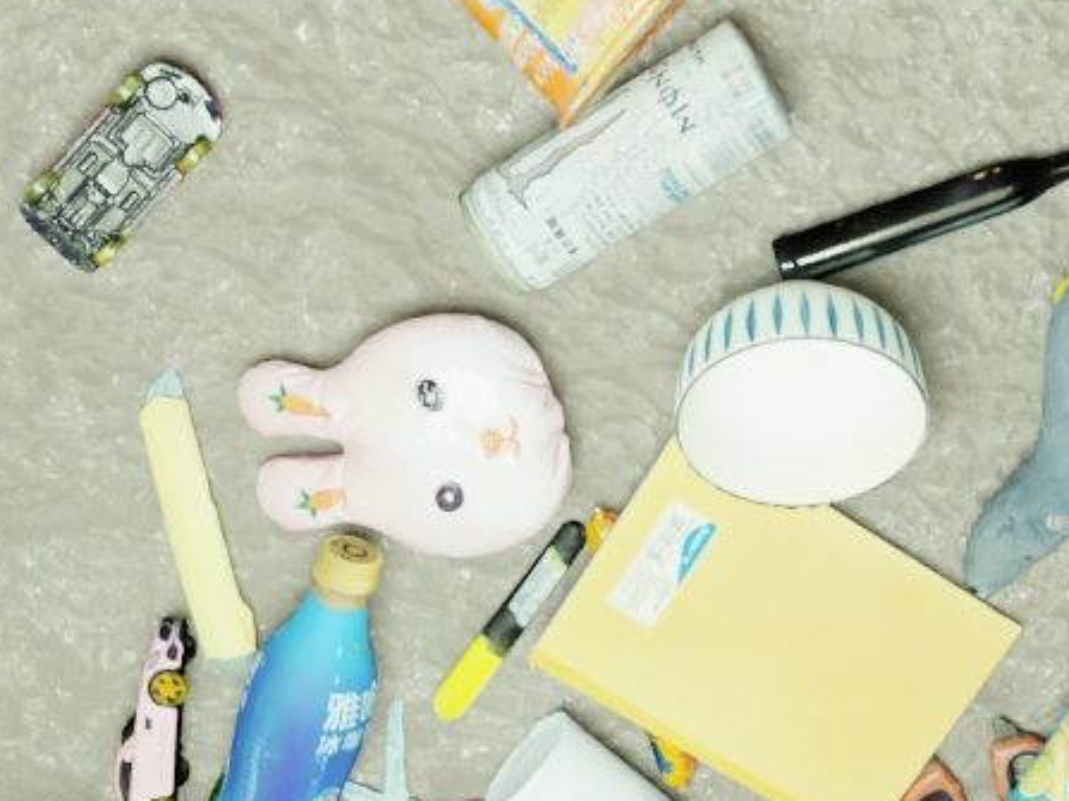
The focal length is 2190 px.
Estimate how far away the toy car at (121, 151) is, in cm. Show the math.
Opposite edges: (199, 76), (47, 242)
Physical span ≈ 10.3 cm
Apparent span = sqrt((199 - 47)^2 + (242 - 76)^2) = 225 px
Depth = focal length * physical span / apparent span = 2190 * 10.3 / 225 = 100.3 cm
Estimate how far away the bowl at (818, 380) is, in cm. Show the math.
Opposite edges: (674, 398), (929, 398)
Physical span ≈ 11.7 cm
Apparent span = 929 - 674 = 255 px
Depth = focal length * physical span / apparent span = 2190 * 11.7 / 255 = 100.5 cm
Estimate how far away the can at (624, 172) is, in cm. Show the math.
Opposite edges: (483, 248), (767, 73)
Physical span ≈ 15.0 cm
Apparent span = sqrt((767 - 483)^2 + (248 - 73)^2) = 334 px
Depth = focal length * physical span / apparent span = 2190 * 15.0 / 334 = 98.4 cm
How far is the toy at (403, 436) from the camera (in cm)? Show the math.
Opposite edges: (240, 410), (564, 410)
Physical span ≈ 15.5 cm
Apparent span = 564 - 240 = 324 px
Depth = focal length * physical span / apparent span = 2190 * 15.5 / 324 = 104.8 cm
